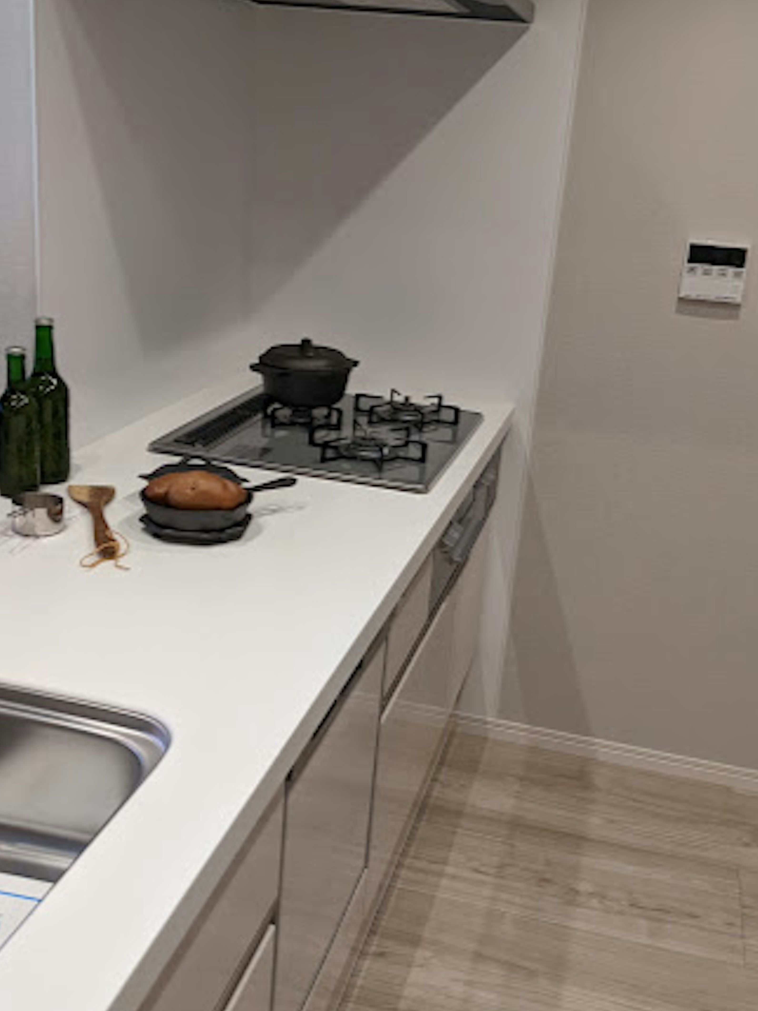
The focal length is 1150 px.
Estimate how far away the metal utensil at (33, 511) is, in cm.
169.6
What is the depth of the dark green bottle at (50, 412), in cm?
189.2
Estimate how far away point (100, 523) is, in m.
1.713
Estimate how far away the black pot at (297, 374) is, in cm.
241.6
